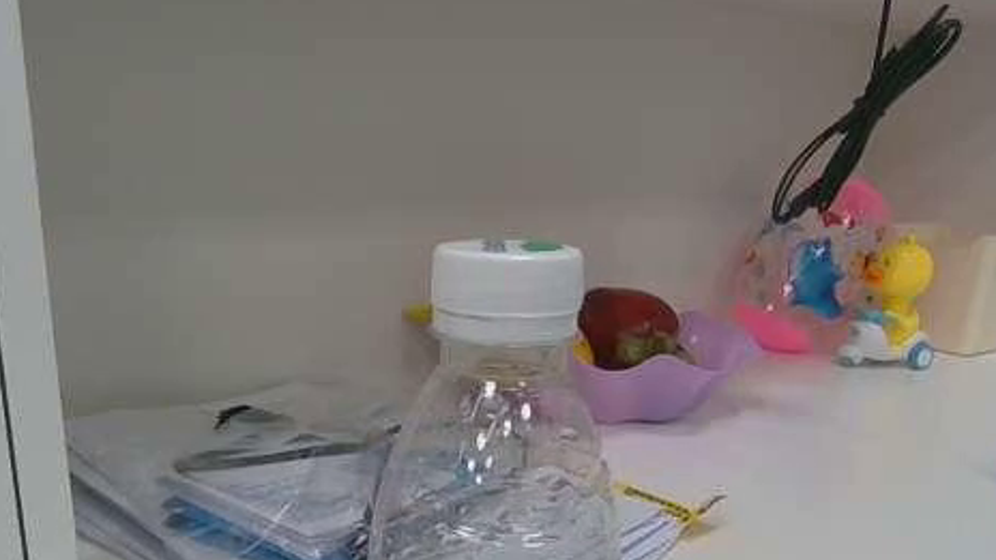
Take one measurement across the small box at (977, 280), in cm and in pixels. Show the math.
Physical size ≈ 11.8 cm
Edges: (960, 353), (989, 236)
Apparent size = sqrt((989 - 960)^2 + (353 - 236)^2) = 121 px
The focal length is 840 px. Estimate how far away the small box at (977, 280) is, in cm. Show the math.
Distance from the camera = focal length * physical size / apparent size = 840 * 11.8 / 121 = 81.9 cm
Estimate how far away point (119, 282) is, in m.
0.549
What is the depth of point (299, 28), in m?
0.567
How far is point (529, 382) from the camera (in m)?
0.175
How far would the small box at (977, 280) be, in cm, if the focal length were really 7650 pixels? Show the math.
Distance from the camera = focal length * physical size / apparent size = 7650 * 11.8 / 121 = 746.0 cm
